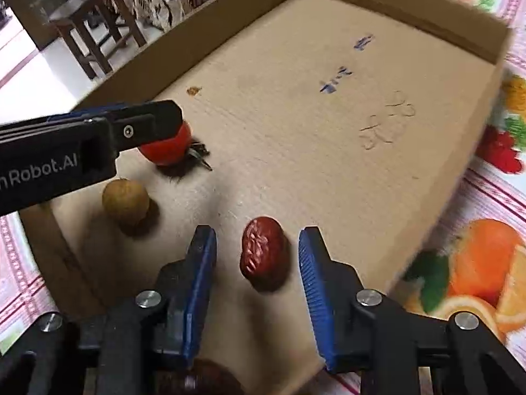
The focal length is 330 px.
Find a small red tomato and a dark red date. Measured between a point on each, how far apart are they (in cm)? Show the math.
Small red tomato: at (165, 152), depth ≈ 18.4 cm
Dark red date: at (265, 260), depth ≈ 14.0 cm
Gap in the image plane ≈ 7.2 cm
Depth gap = 18.4 - 14.0 = 4.4 cm
Total distance = sqrt(gap in the image plane^2 + depth gap^2) = sqrt(7.2^2 + 4.4^2) = 8.4 cm
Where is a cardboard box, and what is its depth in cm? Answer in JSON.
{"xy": [337, 93], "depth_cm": 20.7}
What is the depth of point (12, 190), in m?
0.066
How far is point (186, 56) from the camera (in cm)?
24.7
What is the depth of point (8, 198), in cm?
6.5
